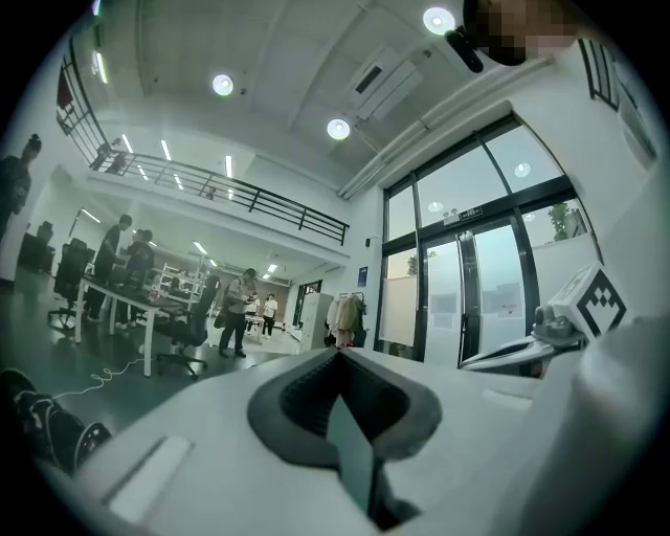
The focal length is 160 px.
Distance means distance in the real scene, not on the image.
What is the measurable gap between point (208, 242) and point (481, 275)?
615.5cm

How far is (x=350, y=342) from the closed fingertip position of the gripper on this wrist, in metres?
3.08

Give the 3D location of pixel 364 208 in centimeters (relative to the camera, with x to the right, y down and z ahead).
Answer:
(73.4, -156.4, 390.9)

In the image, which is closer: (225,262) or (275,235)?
(275,235)

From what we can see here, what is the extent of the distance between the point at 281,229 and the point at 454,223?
3208 mm

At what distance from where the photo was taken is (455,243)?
2013 millimetres

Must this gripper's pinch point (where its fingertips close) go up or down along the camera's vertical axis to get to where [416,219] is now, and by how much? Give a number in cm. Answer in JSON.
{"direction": "up", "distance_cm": 100.0}

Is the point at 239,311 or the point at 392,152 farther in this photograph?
the point at 392,152

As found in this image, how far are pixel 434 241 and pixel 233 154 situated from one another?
6.32 metres

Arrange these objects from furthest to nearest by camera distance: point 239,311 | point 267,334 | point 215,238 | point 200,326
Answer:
1. point 267,334
2. point 215,238
3. point 239,311
4. point 200,326

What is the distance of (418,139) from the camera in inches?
101.91

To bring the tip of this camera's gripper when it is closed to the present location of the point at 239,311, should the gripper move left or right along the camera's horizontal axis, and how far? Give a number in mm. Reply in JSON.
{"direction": "left", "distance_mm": 1581}

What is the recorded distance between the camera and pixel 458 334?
1684 mm

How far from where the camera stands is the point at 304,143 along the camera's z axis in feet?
12.97

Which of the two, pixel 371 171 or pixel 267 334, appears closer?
pixel 371 171

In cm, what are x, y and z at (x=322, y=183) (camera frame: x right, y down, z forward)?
(-40.2, -253.8, 434.0)

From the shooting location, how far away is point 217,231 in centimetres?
310.0

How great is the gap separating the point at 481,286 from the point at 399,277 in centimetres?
144.5

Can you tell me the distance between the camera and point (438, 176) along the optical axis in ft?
8.29

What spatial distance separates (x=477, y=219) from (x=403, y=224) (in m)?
1.52

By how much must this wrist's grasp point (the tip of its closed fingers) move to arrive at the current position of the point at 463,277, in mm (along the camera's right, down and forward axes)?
(1721, 69, 1707)

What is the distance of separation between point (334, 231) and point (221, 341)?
3522mm

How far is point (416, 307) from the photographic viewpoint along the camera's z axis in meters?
2.30

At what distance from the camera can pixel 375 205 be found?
353.9 cm

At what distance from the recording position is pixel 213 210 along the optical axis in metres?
2.58

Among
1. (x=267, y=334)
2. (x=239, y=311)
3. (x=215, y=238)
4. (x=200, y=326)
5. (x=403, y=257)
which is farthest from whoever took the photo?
(x=267, y=334)

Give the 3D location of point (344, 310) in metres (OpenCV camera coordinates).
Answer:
(0.155, 0.762, 2.839)
